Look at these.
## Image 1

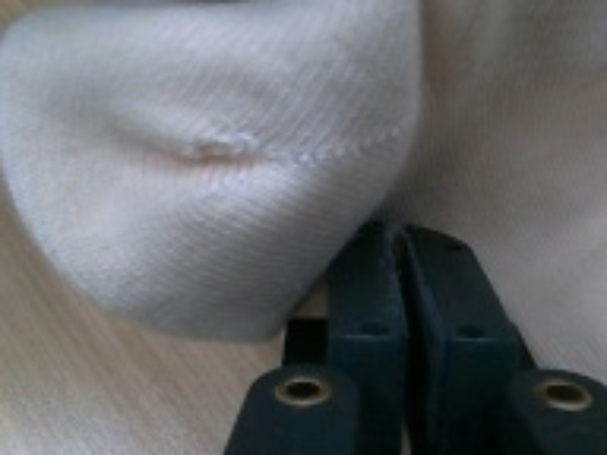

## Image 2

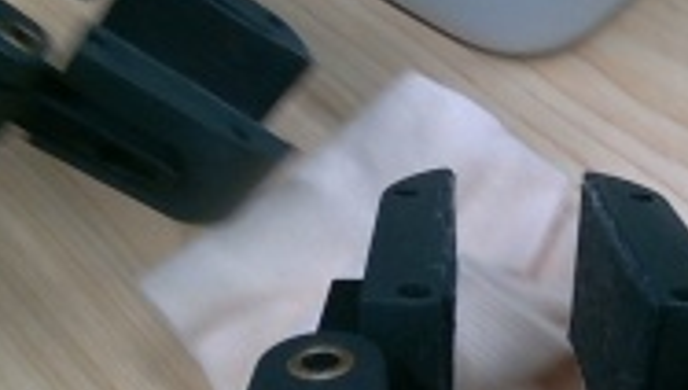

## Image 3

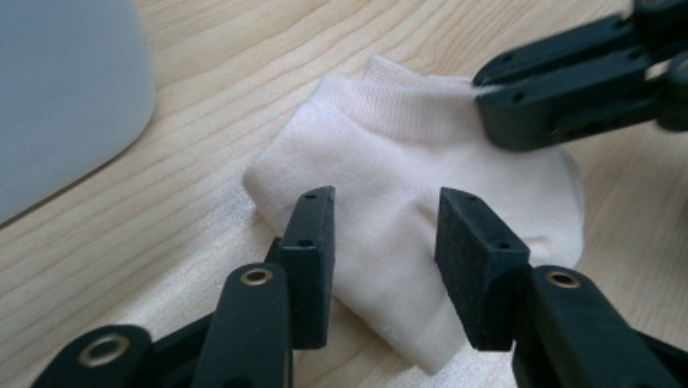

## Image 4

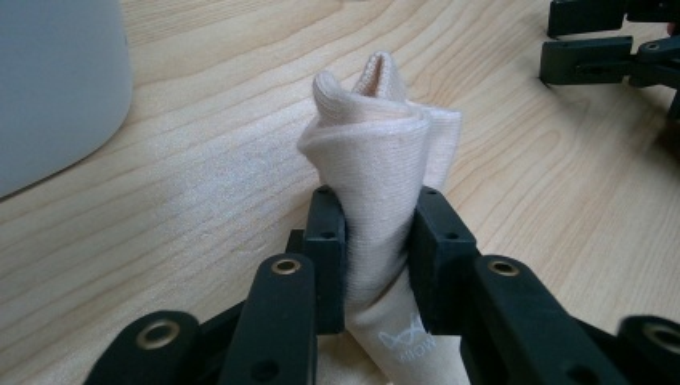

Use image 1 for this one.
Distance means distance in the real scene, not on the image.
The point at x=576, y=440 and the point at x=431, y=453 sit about 1.9 cm from each other.
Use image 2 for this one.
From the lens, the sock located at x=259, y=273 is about 17.2 cm away.
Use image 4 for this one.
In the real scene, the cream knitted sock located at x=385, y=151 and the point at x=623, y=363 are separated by 5.7 cm, point to point.
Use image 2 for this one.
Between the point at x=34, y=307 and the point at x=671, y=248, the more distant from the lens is the point at x=34, y=307.
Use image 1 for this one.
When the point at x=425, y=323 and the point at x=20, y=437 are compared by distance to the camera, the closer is the point at x=425, y=323.
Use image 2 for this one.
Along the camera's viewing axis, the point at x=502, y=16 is 21.0 cm out.
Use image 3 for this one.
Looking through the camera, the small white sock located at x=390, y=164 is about 10.4 cm away.
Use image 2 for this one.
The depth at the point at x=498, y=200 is 17.4 cm.
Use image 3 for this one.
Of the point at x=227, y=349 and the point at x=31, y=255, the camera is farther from the point at x=31, y=255.
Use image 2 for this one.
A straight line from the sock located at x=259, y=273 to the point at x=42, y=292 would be 6.1 cm long.
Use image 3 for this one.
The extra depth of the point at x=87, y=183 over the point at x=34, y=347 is 2.3 cm.
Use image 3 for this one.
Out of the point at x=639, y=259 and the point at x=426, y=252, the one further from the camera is the point at x=639, y=259.
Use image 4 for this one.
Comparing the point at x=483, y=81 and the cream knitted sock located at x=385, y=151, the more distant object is the point at x=483, y=81.
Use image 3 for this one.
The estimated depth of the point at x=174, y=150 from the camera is 13.3 cm.
